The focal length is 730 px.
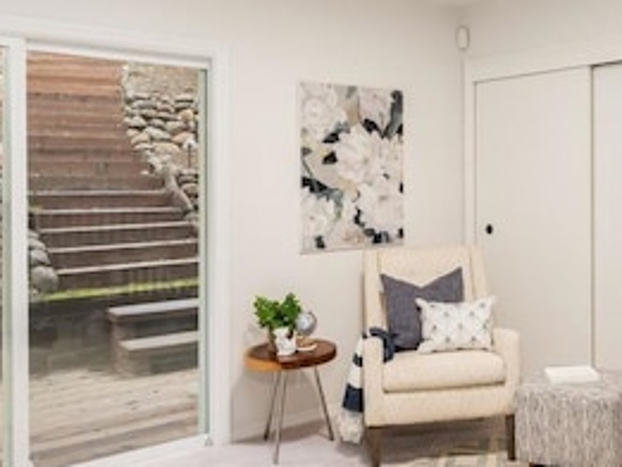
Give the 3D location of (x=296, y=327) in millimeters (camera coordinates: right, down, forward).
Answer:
(-42, 452, 3672)

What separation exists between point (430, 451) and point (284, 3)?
2.39m

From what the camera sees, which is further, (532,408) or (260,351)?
(260,351)

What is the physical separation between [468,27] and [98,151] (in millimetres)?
2261

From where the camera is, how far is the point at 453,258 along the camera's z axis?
3967 mm

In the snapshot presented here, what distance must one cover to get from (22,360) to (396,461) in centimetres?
167

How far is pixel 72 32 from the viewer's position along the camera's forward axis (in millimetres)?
3444

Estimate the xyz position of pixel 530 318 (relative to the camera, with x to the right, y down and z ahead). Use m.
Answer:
(1.28, 0.50, 4.12)

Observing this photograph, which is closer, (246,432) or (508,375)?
(508,375)

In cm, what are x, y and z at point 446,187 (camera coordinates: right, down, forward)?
(85, -29, 447)

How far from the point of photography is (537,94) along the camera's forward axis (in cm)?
396

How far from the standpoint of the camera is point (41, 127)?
350 centimetres

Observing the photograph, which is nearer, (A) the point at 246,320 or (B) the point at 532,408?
(B) the point at 532,408

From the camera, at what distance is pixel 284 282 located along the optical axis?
3.99 meters

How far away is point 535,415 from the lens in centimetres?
290

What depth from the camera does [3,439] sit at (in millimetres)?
3507

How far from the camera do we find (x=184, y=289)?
12.7ft

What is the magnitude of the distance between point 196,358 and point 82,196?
967 millimetres

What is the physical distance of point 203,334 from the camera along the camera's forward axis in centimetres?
391

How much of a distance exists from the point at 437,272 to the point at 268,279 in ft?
2.90

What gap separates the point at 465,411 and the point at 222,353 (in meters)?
1.27
